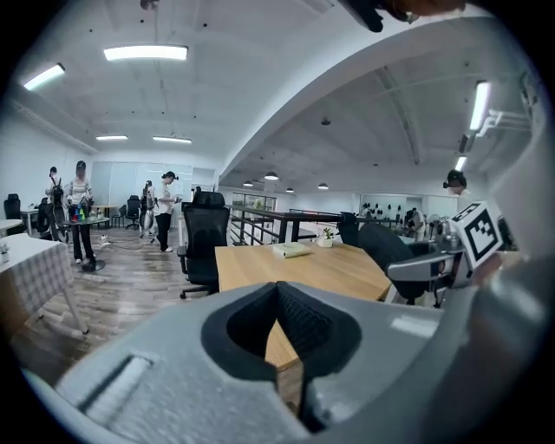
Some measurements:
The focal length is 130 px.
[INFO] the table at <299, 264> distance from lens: 0.71 metres.
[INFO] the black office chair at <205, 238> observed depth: 1.34 metres.
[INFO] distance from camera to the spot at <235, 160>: 3.22 metres.
